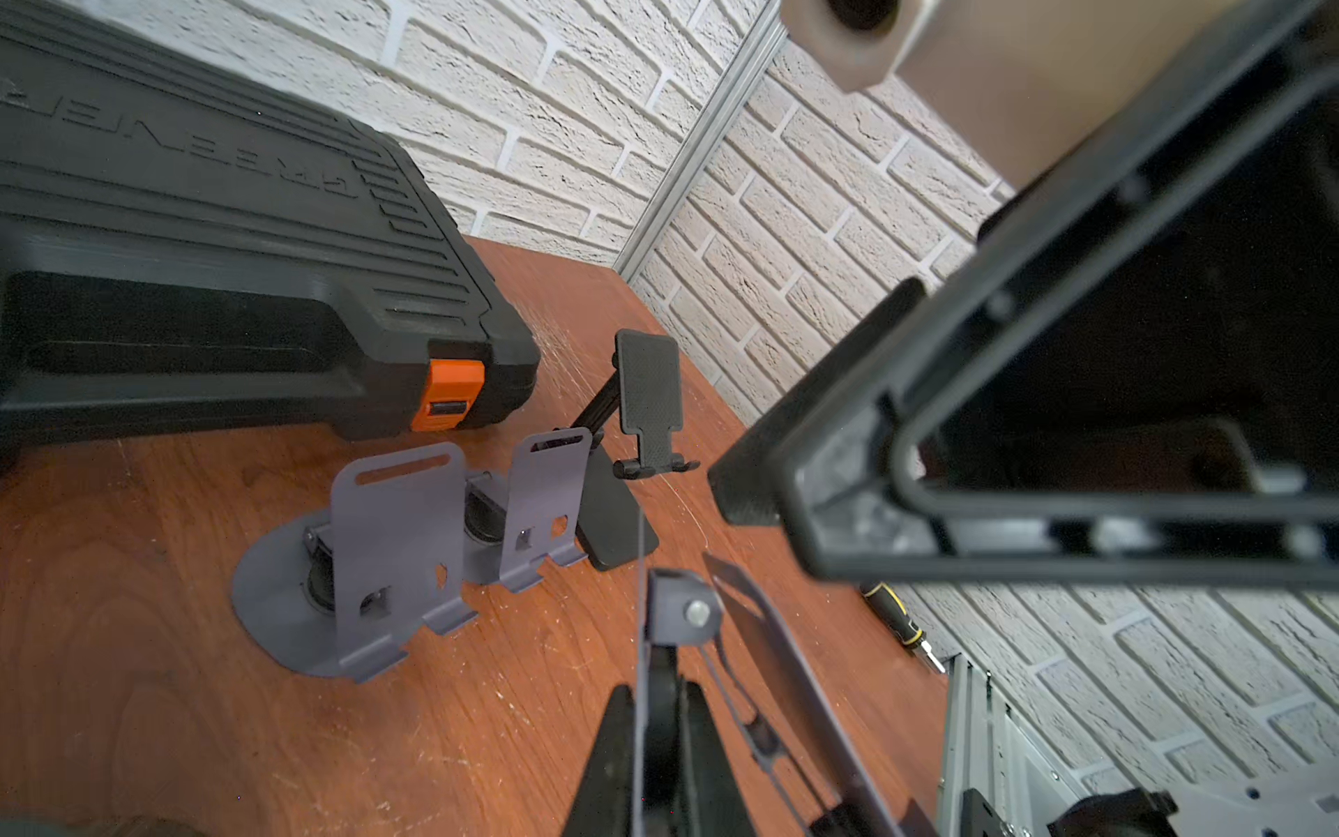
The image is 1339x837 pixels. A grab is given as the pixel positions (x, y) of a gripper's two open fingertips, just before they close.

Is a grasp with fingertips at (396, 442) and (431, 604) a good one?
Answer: Yes

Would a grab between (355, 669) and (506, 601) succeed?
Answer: No

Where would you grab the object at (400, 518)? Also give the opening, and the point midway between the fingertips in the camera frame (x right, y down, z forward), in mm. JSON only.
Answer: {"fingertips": [[275, 562], [490, 504]], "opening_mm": 88, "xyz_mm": [-112, 39, 203]}

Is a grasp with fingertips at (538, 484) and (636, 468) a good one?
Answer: No

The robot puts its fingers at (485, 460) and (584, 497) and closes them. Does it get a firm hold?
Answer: No

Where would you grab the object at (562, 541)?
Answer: [[477, 478], [593, 484]]

